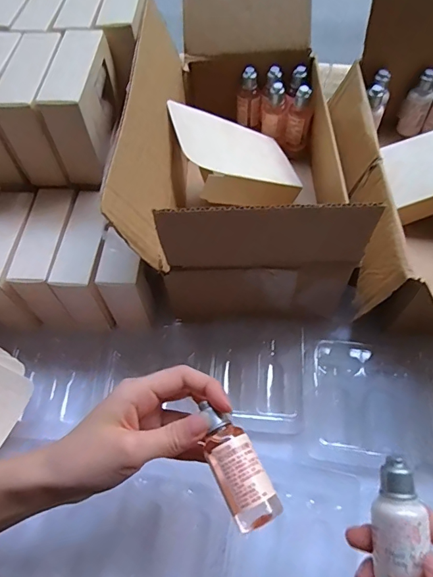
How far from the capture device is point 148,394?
269 millimetres

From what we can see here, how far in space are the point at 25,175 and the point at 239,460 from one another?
1.059 feet

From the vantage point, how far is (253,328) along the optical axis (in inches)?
16.02

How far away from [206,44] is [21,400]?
1.449ft

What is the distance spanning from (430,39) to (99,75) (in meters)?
0.383

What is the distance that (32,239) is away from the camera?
1.222ft

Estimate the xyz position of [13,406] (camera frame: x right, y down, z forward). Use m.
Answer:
(-0.169, 0.099, 0.348)

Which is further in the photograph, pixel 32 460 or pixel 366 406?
pixel 366 406

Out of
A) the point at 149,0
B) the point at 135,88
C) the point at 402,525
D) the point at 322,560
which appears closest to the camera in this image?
the point at 402,525

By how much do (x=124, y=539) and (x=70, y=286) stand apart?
20.6cm

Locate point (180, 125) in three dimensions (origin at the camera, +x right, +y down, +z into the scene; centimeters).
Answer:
(-3.6, -16.2, 41.4)

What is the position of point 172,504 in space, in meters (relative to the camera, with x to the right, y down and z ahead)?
(-0.036, 0.174, 0.337)

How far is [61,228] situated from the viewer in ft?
1.243

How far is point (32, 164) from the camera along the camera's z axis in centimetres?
38.5

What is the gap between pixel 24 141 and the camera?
0.367 meters

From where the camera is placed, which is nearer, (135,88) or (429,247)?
(135,88)

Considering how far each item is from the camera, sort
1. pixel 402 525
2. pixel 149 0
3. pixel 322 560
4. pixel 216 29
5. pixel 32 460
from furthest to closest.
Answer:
pixel 216 29 → pixel 149 0 → pixel 322 560 → pixel 32 460 → pixel 402 525

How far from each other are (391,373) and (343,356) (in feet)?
0.145

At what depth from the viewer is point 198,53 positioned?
50.5cm

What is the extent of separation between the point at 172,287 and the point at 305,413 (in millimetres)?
164

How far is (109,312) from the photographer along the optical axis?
0.391m

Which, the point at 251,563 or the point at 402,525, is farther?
the point at 251,563

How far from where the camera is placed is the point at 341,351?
1.282 feet
